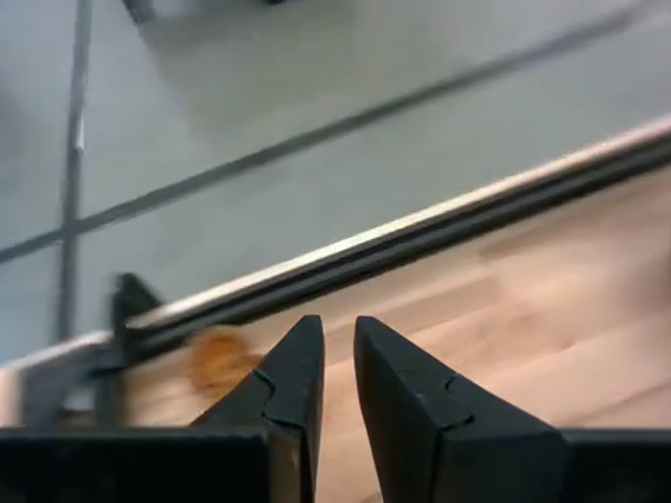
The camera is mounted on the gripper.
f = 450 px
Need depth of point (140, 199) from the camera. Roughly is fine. 165 cm.
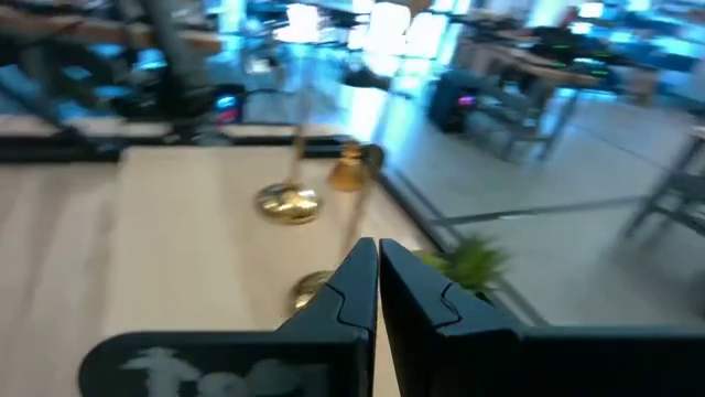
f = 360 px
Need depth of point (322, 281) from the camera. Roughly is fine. 28 cm.
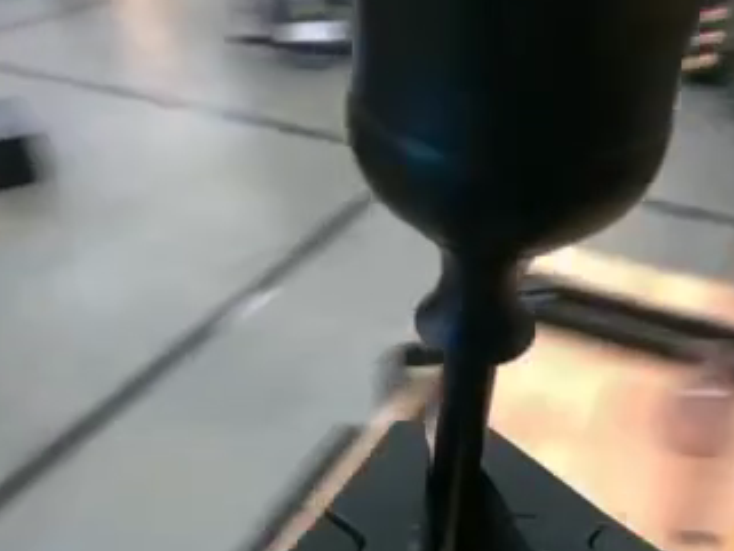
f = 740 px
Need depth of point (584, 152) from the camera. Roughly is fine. 7 cm.
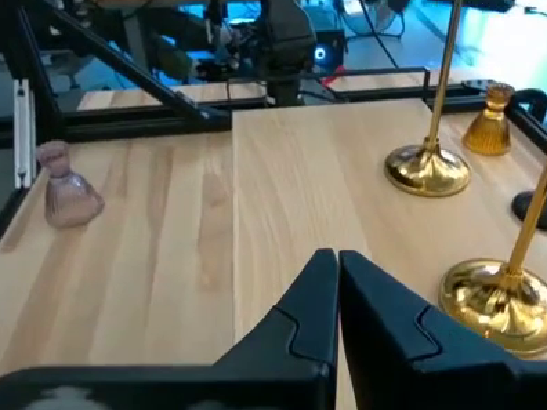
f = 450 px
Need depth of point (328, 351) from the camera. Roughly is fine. 6 cm.
